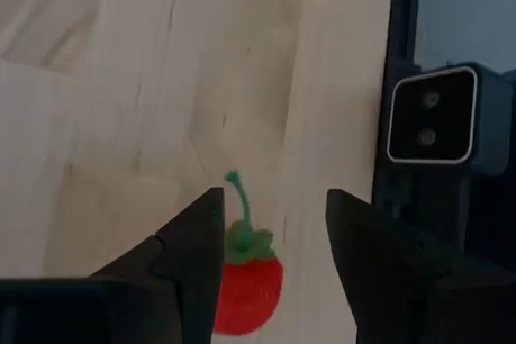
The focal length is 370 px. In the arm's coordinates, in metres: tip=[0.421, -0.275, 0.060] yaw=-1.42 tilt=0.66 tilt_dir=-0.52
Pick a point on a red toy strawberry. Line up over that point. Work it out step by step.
Red toy strawberry: at (249, 284)
Where the gripper would land: (210, 206)
Error right in the image ≈ 0.004 m
Error up in the image ≈ -0.028 m
Image right, in the arm's axes = (cos(yaw), sin(yaw)) = (cos(-1.42), sin(-1.42)) = (0.150, -0.989)
Image up, in the arm's axes = (-sin(yaw), cos(yaw)) = (0.989, 0.150)
Move = error right × image right + error up × image up = 0.004 × (0.150, -0.989) + (-0.028) × (0.989, 0.150) = (-0.027, -0.008) m
New position = tip + move = (0.421, -0.275) + (-0.027, -0.008) = (0.394, -0.283) m
Length of the move = √((-0.027)² + (-0.008)²) = 0.028 m
Lined up to begin with (within 0.02 m)? 0.028 ≥ 0.02, so no
